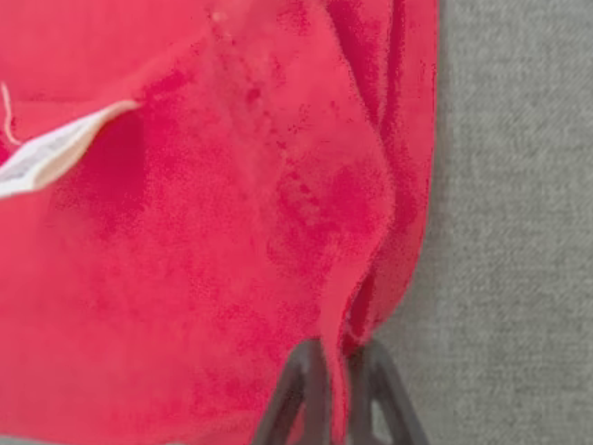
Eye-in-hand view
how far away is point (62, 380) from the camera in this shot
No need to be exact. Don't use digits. Fourteen centimetres
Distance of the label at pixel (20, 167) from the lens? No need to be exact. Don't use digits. Fourteen centimetres
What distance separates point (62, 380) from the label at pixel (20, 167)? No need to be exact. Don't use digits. Four centimetres
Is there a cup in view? No, there isn't.
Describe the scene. A bright red piece of fabric with a white tag lies on a grey woven surface. Dark gripper fingers at the bottom of the view are at the edge of the fabric, where it is bunched into a fold.
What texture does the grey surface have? A woven, fabric-like texture
